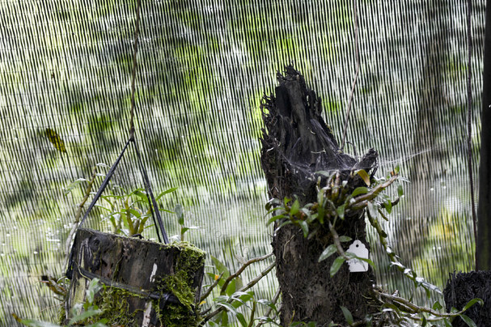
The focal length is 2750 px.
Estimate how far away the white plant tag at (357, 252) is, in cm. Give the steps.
Edges: (357, 239), (357, 272)
True span ≈ 4.5 cm
Span in the image = 272 - 239 = 33 px
Distance = focal length · true span / span in the image = 2750 · 4.5 / 33 = 375.0 cm
